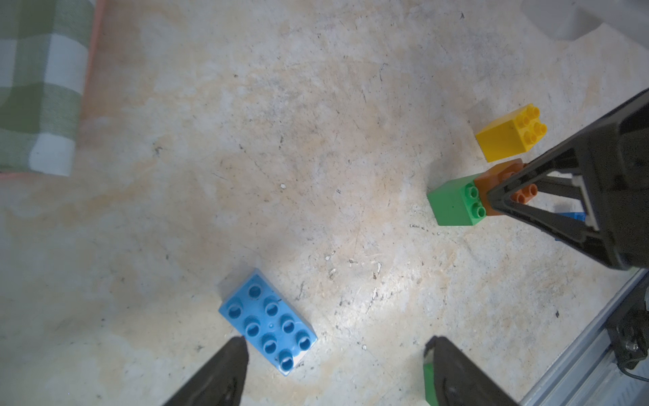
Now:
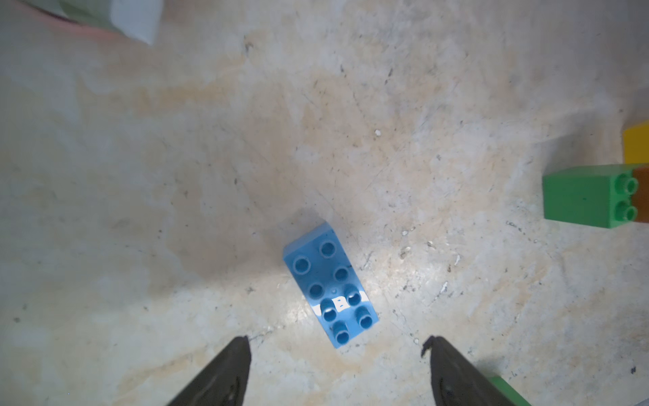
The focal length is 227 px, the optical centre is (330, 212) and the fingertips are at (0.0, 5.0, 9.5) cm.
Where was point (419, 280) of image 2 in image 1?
[352, 293]
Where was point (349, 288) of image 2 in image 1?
[283, 319]
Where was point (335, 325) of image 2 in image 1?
[280, 355]
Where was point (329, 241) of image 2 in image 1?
[255, 284]
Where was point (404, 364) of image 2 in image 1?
[359, 372]
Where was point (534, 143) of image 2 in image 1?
[412, 161]
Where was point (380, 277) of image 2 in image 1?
[317, 301]
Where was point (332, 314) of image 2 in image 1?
[273, 346]
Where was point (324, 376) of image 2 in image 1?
out of view
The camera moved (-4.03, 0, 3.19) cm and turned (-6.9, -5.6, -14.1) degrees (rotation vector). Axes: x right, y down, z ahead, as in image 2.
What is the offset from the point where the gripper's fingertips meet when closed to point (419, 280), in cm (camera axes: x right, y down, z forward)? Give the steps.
Match in image 1: (352, 293)
Lens distortion: small
With the camera's turn undone = (352, 293) rotated by (6.9, 5.6, 14.1) degrees = (357, 270)
Shift in x = 357 - 419 = -62 px
Pixels from centre = 357 - 330 = 27 px
Depth = (focal length * move right - pixels from centre * move ahead) / shift = (227 * (-4.03) - 27 * 3.19) / (-62) = (-914.81 - 86.13) / (-62) = -1000.94 / (-62) = 16.1 cm
Right of the camera ~ 6.3 cm
Down from the camera ~ 4.5 cm
From the fingertips = (right, down, depth) - fingertips = (6.3, 4.5, 16.1) - (0.0, 5.0, 9.5) = (6.3, -0.5, 6.6) cm
Is that point where the fingertips would close? no
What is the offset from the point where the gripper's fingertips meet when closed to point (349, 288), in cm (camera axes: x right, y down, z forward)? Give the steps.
Match in image 1: (283, 319)
Lens distortion: small
With the camera's turn undone = (283, 319) rotated by (6.9, 5.6, 14.1) degrees = (287, 275)
Shift in x = 287 - 349 = -62 px
Pixels from centre = 287 - 330 = -43 px
Depth = (focal length * move right - pixels from centre * move ahead) / shift = (227 * (-4.03) - (-43) * 3.19) / (-62) = (-914.81 - (-137.17)) / (-62) = -777.64 / (-62) = 12.5 cm
Right of the camera ~ 1.0 cm
Down from the camera ~ 3.9 cm
From the fingertips = (right, down, depth) - fingertips = (1.0, 3.9, 12.5) - (0.0, 5.0, 9.5) = (1.0, -1.1, 3.0) cm
Is that point where the fingertips would close? no
